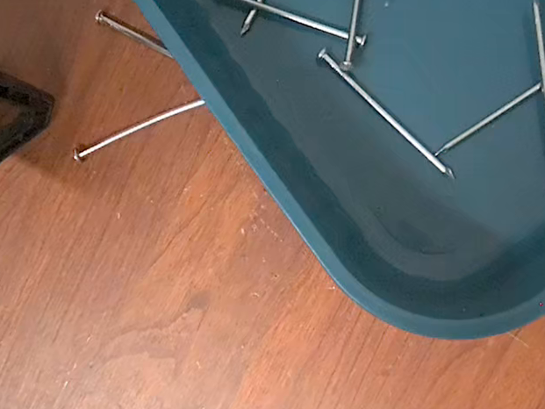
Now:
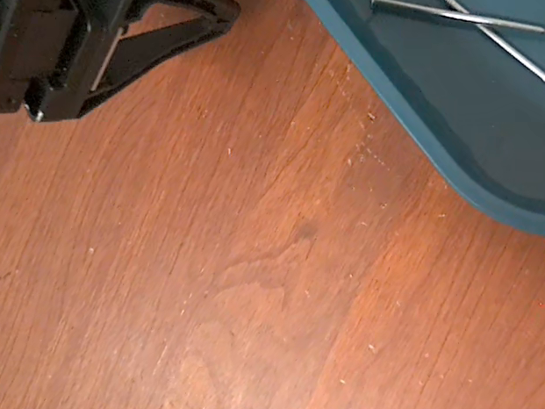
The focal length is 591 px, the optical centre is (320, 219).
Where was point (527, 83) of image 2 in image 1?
[414, 161]
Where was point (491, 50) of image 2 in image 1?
[382, 127]
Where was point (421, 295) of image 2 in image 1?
[311, 366]
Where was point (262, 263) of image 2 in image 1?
[151, 333]
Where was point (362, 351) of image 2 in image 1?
out of view
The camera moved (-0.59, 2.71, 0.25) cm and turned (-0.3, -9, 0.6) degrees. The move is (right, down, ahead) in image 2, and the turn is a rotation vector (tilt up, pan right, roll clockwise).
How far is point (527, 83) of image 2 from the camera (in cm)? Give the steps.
In image 1: (414, 161)
Lens distortion: small, but non-square pixels can throw off triangulation
Depth: about 23.4 cm
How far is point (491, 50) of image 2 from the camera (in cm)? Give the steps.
In image 1: (382, 127)
Lens distortion: small, but non-square pixels can throw off triangulation
Depth: about 23.8 cm
